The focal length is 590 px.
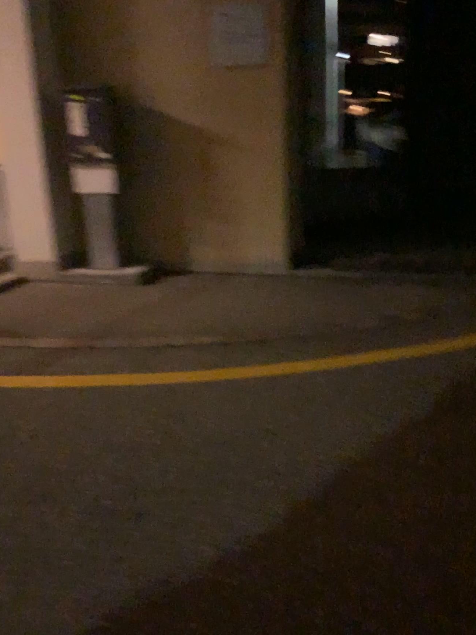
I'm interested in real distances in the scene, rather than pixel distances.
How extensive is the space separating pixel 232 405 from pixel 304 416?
40cm

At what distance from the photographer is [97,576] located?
6.62 feet

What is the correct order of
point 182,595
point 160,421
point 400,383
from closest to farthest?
point 182,595 → point 160,421 → point 400,383

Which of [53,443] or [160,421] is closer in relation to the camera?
[53,443]

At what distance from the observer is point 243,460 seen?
8.82 ft

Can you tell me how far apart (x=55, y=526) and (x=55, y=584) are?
305 millimetres

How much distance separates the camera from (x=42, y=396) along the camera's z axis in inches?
130

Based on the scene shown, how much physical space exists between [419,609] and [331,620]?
0.29 metres

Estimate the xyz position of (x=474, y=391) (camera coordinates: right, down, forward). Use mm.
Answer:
(1346, 420, 3337)

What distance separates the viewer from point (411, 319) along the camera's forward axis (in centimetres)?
445

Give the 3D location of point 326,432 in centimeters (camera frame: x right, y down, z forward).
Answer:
(44, 57, 293)

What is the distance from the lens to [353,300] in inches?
193

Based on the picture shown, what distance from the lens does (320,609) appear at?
1.87 m

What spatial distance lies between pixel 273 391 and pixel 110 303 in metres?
2.03

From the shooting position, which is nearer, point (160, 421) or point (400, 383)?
point (160, 421)

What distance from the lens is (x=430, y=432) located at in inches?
115

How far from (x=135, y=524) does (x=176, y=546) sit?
211 millimetres

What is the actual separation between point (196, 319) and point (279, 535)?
2.48 m

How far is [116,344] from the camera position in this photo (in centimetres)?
405

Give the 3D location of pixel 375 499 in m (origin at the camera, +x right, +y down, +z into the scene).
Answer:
(0.56, 0.74, 2.41)

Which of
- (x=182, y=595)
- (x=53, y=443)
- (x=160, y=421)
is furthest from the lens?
(x=160, y=421)

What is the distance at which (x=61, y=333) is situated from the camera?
423 cm
